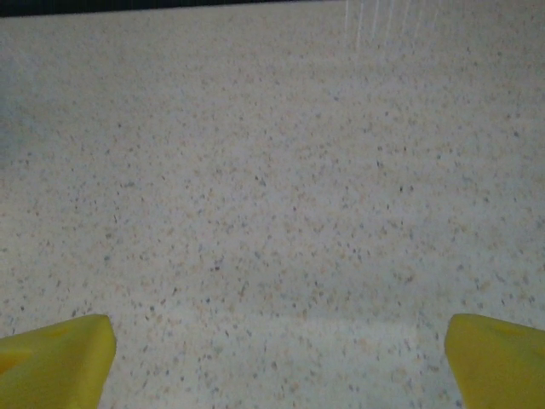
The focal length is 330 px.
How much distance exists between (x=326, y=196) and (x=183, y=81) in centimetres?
19.4

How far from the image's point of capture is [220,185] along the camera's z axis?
241mm

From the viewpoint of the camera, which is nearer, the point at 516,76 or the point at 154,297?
the point at 154,297

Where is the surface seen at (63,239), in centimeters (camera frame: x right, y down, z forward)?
(-14.4, 2.2, 22.7)

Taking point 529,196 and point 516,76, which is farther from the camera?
point 516,76

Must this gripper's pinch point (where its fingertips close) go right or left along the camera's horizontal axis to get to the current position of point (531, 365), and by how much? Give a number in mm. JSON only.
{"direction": "right", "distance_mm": 49}

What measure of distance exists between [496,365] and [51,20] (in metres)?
0.573

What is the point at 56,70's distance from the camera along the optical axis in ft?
1.177

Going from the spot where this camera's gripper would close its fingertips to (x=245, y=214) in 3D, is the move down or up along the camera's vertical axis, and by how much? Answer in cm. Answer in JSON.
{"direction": "up", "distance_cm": 3.0}

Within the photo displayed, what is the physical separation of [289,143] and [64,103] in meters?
0.230

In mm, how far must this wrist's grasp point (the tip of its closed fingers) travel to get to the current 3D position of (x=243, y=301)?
100

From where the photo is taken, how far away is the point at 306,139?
259mm

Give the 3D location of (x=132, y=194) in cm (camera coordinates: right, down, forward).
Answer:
(-10.4, -1.0, 24.4)

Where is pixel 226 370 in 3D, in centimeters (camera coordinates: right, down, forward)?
(-2.4, 8.3, 16.9)

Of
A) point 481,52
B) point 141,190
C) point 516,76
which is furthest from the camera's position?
point 481,52

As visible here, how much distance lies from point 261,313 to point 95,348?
0.353 feet

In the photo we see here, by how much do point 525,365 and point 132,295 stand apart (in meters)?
0.190

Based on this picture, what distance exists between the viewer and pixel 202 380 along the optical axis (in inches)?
6.60

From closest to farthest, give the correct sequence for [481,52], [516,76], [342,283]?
[342,283] < [516,76] < [481,52]

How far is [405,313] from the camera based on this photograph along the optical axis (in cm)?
17.6

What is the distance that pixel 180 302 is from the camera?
192 millimetres

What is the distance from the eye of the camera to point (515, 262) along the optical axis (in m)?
0.186

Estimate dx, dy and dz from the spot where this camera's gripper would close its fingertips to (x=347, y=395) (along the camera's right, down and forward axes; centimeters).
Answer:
(3.3, 5.5, 6.4)

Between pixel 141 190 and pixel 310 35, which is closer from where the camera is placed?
pixel 141 190

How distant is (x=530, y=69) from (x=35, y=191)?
1.369ft

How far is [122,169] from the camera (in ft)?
0.853

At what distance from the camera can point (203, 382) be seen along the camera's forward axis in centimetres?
16.7
